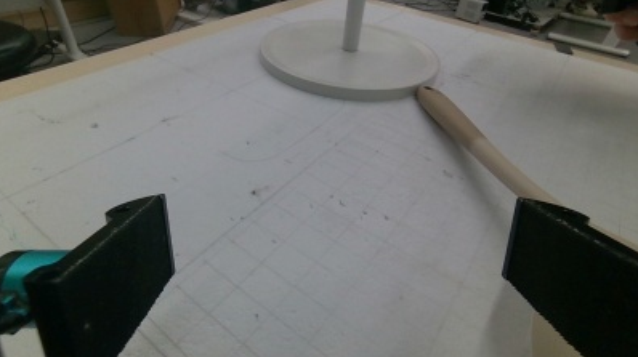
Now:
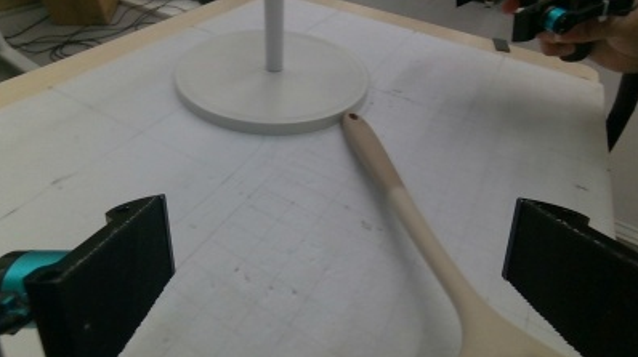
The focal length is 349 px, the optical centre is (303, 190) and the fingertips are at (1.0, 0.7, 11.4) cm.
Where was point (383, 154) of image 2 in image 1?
[462, 116]
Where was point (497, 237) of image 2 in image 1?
[576, 193]
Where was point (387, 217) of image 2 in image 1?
[467, 170]
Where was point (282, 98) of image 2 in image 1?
[360, 71]
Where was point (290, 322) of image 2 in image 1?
[386, 240]
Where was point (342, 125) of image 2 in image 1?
[416, 97]
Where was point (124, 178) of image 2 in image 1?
[222, 123]
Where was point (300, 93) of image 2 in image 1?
[376, 69]
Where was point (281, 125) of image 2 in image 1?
[361, 91]
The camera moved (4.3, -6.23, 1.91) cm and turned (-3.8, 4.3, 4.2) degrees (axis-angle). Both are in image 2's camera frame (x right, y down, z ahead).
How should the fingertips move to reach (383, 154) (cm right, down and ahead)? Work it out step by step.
Match in image 1: (462, 116)
Lens distortion: small
Without the rotation = (462, 116) rotated by (3.8, -4.3, -4.2) degrees = (427, 84)
Shift in y = 84 − 154 = -70 px
Pixels from centre = 84 − 190 = -106 px
Depth = (focal length × move down − pixels from centre × move ahead) ÷ shift = (349 × (-6.23) − (-106) × 1.91) ÷ (-70) = (-2174.27 − (-202.46)) ÷ (-70) = -1971.81 ÷ (-70) = 28.2 cm
Right of the camera = (x − centre x) × depth ÷ focal length = (383 − 303) × 28.2 ÷ 349 = 6.5 cm
Down from the camera = (y − centre y) × depth ÷ focal length = (154 − 190) × 28.2 ÷ 349 = -2.9 cm
Offset = (right, down, depth) − fingertips = (6.5, -2.9, 28.2) − (1.0, 0.7, 11.4) = (5.5, -3.6, 16.8) cm
Would closing now pinch that exact spot? no
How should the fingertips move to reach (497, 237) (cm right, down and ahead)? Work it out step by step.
Match in image 1: (576, 193)
Lens distortion: small
Without the rotation = (576, 193) rotated by (3.8, -4.3, -4.2) degrees = (536, 152)
Shift in y = 152 − 237 = -85 px
Pixels from centre = 152 − 190 = -38 px
Depth = (focal length × move down − pixels from centre × move ahead) ÷ shift = (349 × (-6.23) − (-38) × 1.91) ÷ (-85) = (-2174.27 − (-72.58)) ÷ (-85) = -2101.69 ÷ (-85) = 24.7 cm
Right of the camera ≈ 13.9 cm
Down from the camera ≈ 3.4 cm
Offset = (right, down, depth) − fingertips = (13.9, 3.4, 24.7) − (1.0, 0.7, 11.4) = (12.9, 2.7, 13.3) cm
Would closing now pinch that exact spot? no
